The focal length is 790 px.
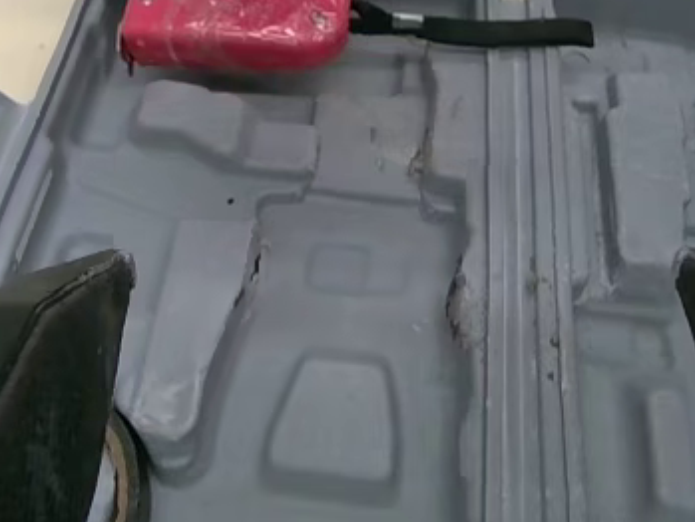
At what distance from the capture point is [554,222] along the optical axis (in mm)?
184

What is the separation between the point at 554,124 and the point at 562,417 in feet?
0.250

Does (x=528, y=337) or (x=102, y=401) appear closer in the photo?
(x=102, y=401)

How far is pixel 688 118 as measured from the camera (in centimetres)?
21.8

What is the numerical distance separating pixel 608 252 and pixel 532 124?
3.7 cm

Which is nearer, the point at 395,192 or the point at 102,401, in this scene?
the point at 102,401

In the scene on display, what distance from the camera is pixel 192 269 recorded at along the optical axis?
17.9 centimetres

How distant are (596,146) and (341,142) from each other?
0.068 meters

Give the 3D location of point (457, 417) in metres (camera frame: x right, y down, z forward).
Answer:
(0.024, 0.034, 0.174)

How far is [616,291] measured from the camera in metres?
0.189

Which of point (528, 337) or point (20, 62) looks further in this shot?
point (20, 62)

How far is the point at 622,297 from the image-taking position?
0.624 feet

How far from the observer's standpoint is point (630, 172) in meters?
0.195

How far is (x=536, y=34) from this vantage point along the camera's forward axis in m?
0.212

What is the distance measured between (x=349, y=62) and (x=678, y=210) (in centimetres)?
9.9

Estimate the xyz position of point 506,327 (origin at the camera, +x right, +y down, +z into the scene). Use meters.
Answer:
(0.034, 0.014, 0.171)

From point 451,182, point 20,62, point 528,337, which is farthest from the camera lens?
point 20,62

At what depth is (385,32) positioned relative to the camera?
21.7 cm

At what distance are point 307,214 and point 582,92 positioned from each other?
0.084 m

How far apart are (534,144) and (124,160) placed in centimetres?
10.5

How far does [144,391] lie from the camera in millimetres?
165

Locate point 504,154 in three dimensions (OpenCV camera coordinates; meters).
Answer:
(0.039, -0.027, 0.195)

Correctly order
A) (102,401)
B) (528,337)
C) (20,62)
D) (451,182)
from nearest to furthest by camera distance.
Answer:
(102,401)
(528,337)
(451,182)
(20,62)
